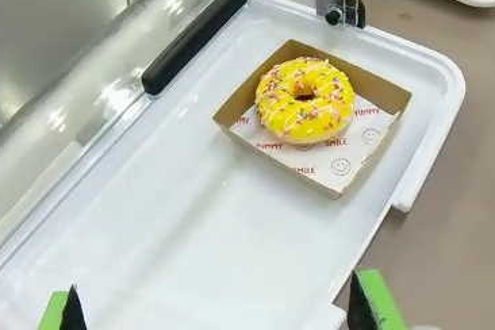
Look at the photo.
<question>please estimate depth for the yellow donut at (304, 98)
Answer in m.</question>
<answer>It's 0.459 m away.</answer>
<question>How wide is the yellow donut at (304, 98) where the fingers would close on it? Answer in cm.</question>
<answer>The yellow donut at (304, 98): about 9.0 cm.</answer>
